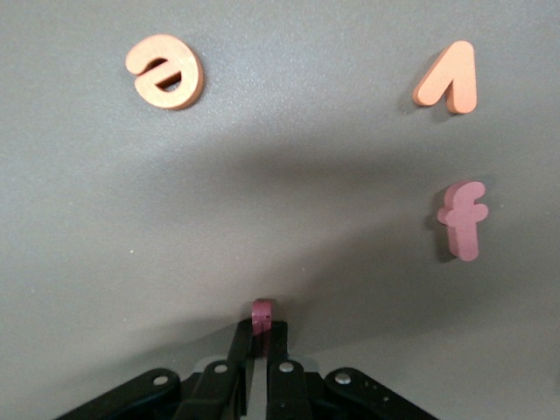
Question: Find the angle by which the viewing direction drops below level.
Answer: approx. 77 deg

